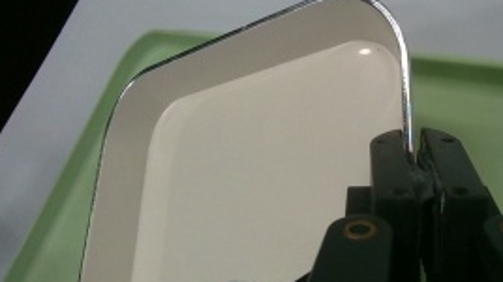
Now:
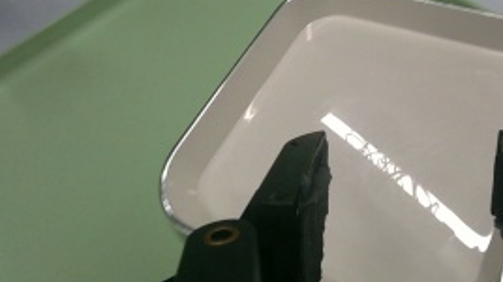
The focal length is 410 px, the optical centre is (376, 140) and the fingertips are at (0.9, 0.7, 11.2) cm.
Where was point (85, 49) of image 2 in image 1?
[57, 249]
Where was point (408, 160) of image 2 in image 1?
[306, 237]
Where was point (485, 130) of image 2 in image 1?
[360, 148]
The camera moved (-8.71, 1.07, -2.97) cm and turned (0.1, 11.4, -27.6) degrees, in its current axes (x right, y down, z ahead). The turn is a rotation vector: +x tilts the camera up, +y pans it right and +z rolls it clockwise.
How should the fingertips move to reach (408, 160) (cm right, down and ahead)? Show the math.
In image 1: (306, 237)
Lens distortion: small
With the camera's turn undone = (306, 237) rotated by (-0.1, -11.4, 27.6) degrees = (180, 178)
Shift in x = 180 − 408 = -228 px
Pixels from centre = 180 − 376 = -196 px
Depth = (focal length × move right − pixels from centre × move ahead) / shift = (410 × (-8.71) − (-196) × (-2.97)) / (-228) = (-3571.1 − 582.12) / (-228) = -4153.22 / (-228) = 18.2 cm
Right of the camera = (x − centre x) × depth / focal length = (408 − 376) × 18.2 / 410 = 1.4 cm
Down from the camera = (y − centre y) × depth / focal length = (160 − 140) × 18.2 / 410 = 0.9 cm
Offset = (right, down, depth) − fingertips = (1.4, 0.9, 18.2) − (0.9, 0.7, 11.2) = (0.5, 0.2, 7.0) cm
Would closing now pinch that exact spot? no
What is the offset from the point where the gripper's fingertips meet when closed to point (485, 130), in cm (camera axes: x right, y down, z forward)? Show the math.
In image 1: (360, 148)
Lens distortion: small
With the camera's turn undone = (360, 148) rotated by (-0.1, -11.4, 27.6) degrees = (278, 121)
Shift in x = 278 − 485 = -207 px
Pixels from centre = 278 − 376 = -98 px
Depth = (focal length × move right − pixels from centre × move ahead) / shift = (410 × (-8.71) − (-98) × (-2.97)) / (-207) = (-3571.1 − 291.06) / (-207) = -3862.16 / (-207) = 18.7 cm
Right of the camera = (x − centre x) × depth / focal length = (485 − 376) × 18.7 / 410 = 5.0 cm
Down from the camera = (y − centre y) × depth / focal length = (130 − 140) × 18.7 / 410 = -0.5 cm
Offset = (right, down, depth) − fingertips = (5.0, -0.5, 18.7) − (0.9, 0.7, 11.2) = (4.1, -1.2, 7.5) cm
Would closing now pinch that exact spot? no
